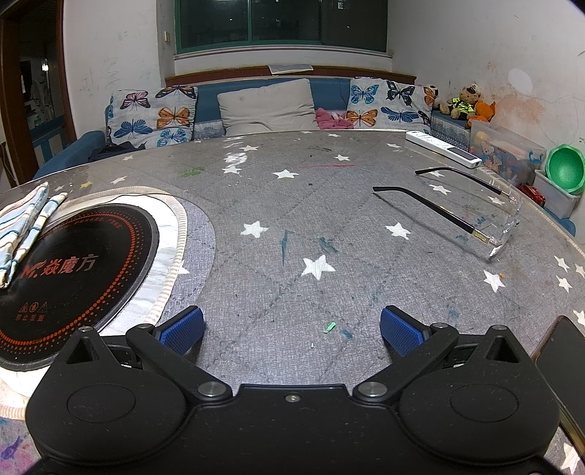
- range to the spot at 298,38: 2076 mm
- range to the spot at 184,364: 67 mm
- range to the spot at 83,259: 203 mm
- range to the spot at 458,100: 1435 mm
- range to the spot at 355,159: 367 mm
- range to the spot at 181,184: 312 mm
